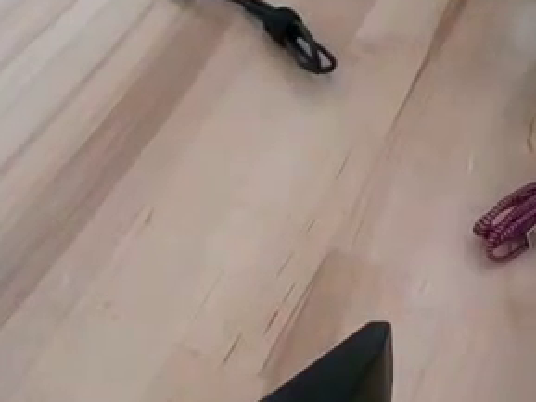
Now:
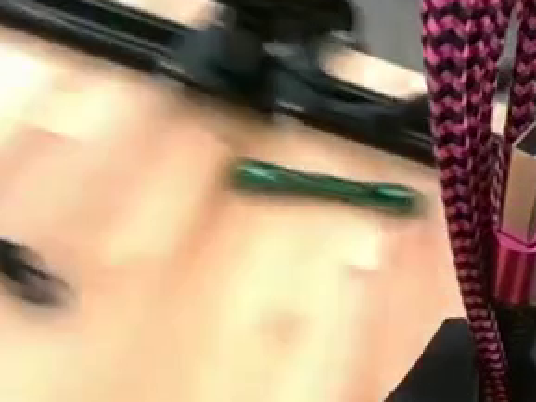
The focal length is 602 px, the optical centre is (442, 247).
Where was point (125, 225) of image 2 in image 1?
[380, 0]
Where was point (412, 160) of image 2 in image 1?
out of view
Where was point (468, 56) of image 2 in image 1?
moved
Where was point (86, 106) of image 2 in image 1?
out of view
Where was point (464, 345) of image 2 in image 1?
on the gripper
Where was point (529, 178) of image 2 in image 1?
out of view
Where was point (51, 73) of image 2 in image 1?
out of view
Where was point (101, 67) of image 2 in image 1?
out of view
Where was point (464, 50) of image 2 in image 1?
moved
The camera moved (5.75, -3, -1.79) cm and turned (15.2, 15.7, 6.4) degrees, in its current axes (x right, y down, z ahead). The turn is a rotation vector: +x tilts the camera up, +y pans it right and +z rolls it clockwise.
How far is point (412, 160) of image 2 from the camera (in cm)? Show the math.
Same point in image 1: out of view, so can't triangulate
Depth ~ 59.7 cm
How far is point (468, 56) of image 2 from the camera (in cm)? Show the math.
Same point in image 1: it moved, so can't triangulate
Depth ~ 6.9 cm
